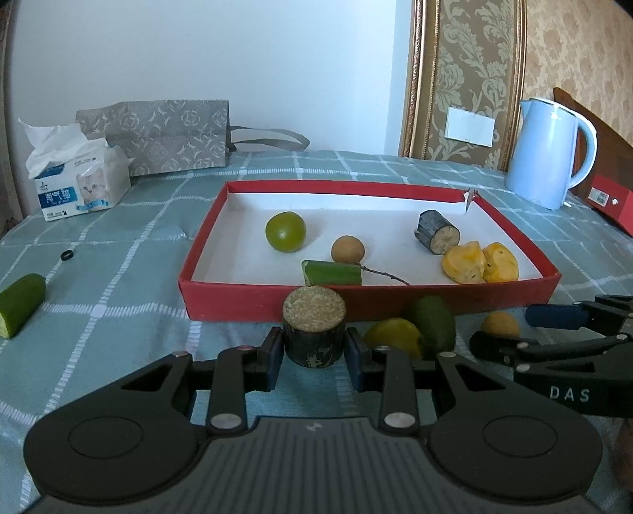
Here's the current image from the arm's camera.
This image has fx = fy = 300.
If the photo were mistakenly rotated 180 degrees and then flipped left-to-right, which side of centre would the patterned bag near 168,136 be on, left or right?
left
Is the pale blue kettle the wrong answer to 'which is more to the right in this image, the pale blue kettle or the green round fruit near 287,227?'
no
